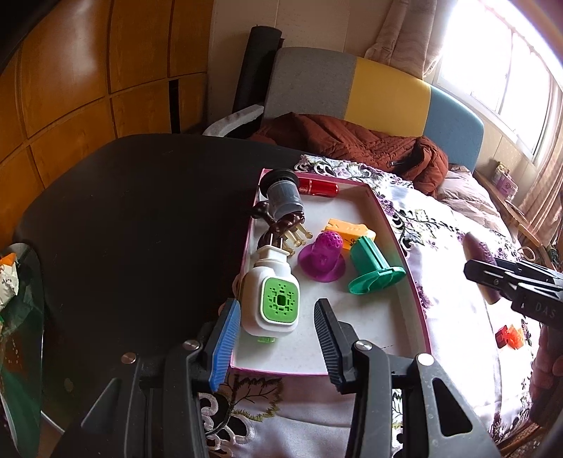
Q1. Range to the red tube at column 318, row 187? Reply in plain English.
A1. I'd estimate 33.2 cm.

Q2. How much distance separates the camera from the black cap at column 278, row 177? Reply in plain English.
A2. That's 28.3 cm.

Q3. Quick one: depth of the orange block at column 350, row 231? Reply in plain English.
A3. Roughly 25.7 cm.

Q4. Determine whether the magenta perforated cone at column 322, row 257 or the rust-brown jacket at column 352, row 141 is closer to the camera. Reply in plain English.
A4. The magenta perforated cone sits closer.

Q5. What's the camera depth reading for the embroidered white cloth at column 454, row 299? Reply in plain English.
A5. It's roughly 23.3 cm from the lens.

